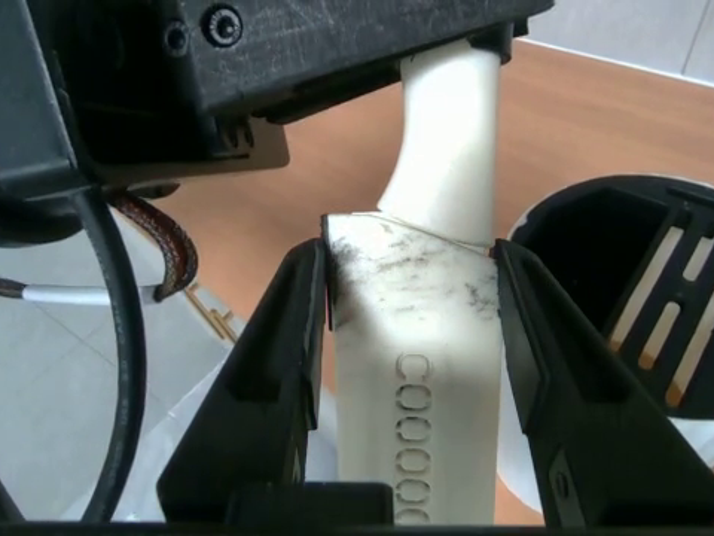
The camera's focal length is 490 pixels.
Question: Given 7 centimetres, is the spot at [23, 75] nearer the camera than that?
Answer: No.

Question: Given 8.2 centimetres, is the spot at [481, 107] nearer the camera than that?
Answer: No.

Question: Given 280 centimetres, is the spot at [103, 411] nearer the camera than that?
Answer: Yes.

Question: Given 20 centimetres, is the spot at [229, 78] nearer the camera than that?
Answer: Yes.

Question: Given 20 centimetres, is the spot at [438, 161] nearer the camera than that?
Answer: Yes.

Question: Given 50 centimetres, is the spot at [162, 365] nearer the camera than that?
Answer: No.

